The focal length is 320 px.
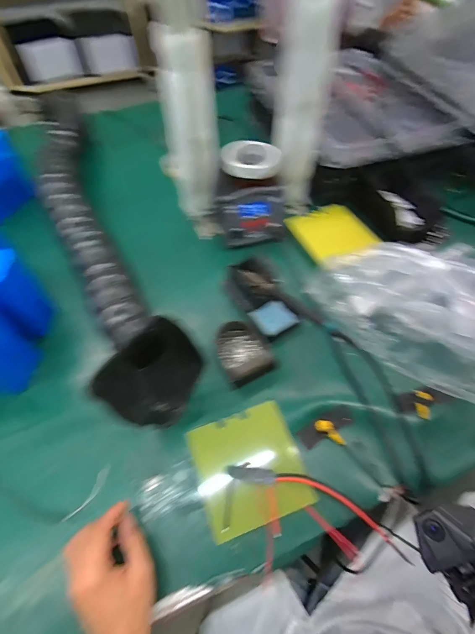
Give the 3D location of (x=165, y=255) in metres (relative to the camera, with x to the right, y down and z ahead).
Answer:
(-0.214, -0.182, 0.970)

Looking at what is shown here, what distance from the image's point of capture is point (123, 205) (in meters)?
0.92

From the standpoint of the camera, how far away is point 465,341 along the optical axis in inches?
19.37

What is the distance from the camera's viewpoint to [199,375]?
493mm

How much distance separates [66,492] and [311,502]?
326 millimetres

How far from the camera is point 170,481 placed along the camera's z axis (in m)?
0.43

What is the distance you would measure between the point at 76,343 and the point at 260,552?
470 millimetres

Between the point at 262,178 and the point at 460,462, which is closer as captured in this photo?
the point at 460,462

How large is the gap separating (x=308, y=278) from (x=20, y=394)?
0.54 metres

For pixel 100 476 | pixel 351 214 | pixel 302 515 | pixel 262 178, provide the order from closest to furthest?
pixel 302 515 → pixel 100 476 → pixel 262 178 → pixel 351 214

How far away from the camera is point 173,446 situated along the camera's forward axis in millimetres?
461

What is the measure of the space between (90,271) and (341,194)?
558mm

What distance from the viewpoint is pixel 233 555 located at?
1.303 feet

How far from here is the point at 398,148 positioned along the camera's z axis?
720 mm

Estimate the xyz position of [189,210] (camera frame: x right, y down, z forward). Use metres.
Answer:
(-0.103, -0.227, 0.691)

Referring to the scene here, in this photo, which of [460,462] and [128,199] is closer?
[460,462]

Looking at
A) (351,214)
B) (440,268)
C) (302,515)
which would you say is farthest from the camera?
(351,214)

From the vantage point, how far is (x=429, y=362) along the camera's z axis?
50.5 cm

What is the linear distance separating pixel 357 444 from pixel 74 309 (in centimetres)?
55.7

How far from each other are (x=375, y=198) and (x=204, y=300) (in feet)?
1.78

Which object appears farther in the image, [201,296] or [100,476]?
[201,296]

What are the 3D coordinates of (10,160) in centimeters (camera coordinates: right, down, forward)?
(-49.3, -33.9, 70.4)

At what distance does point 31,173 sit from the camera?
75.2 centimetres
